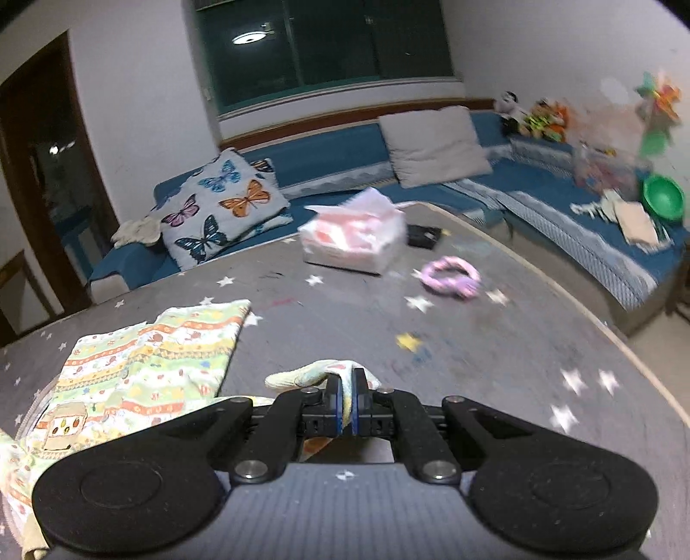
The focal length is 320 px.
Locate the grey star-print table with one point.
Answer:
(496, 345)

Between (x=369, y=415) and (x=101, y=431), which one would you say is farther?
(x=101, y=431)

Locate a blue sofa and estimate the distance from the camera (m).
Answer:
(345, 160), 1.710 m

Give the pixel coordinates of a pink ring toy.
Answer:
(451, 276)

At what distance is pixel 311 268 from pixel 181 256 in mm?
1128

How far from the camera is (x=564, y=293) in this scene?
0.30 metres

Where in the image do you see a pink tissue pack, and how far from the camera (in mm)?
(354, 237), 386 mm

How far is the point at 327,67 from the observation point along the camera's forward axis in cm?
207.7

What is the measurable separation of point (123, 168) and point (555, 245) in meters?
2.32

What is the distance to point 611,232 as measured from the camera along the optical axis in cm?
91.1

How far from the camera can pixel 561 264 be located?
105.8cm

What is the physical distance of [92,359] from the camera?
35.6 centimetres

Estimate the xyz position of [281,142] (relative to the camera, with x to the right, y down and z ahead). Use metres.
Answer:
(-0.389, -0.953, 1.773)

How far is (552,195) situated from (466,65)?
1663mm

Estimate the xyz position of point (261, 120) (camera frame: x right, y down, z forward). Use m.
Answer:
(-0.599, -1.276, 1.997)

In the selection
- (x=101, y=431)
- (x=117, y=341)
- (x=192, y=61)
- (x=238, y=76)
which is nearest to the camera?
(x=101, y=431)

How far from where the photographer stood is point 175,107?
1436 mm

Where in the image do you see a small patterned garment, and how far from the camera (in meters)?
(142, 362), 0.331 meters

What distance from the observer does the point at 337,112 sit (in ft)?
6.47

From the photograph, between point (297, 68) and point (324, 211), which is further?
point (297, 68)

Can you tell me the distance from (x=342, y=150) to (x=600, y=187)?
141.1 cm

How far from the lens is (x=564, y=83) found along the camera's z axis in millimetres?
1232
